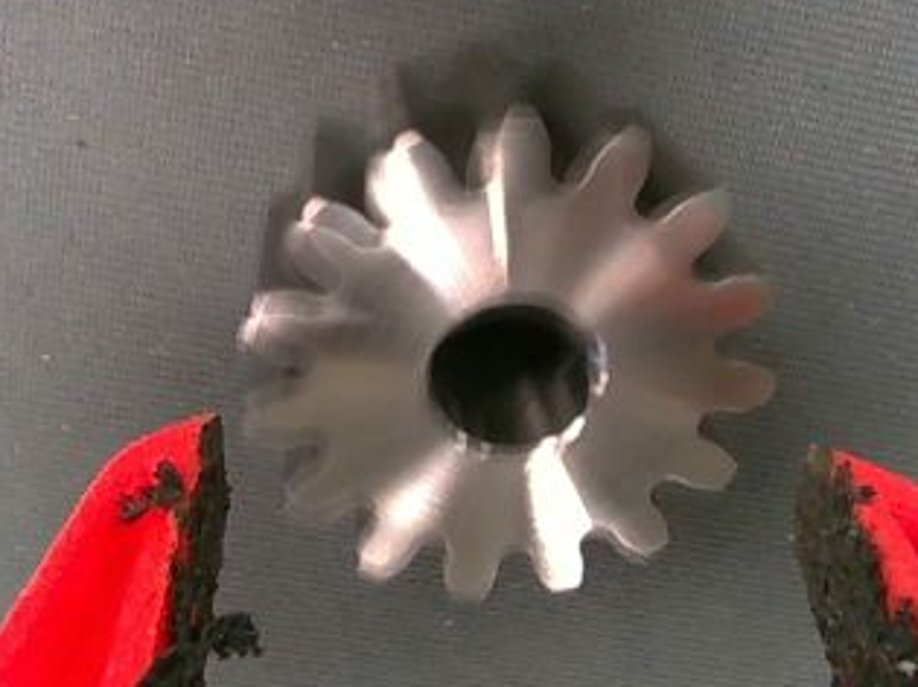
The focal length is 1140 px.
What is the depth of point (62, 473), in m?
0.145
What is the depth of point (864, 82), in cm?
13.3
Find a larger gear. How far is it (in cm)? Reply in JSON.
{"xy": [508, 438], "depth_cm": 13.1}
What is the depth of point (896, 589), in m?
0.077
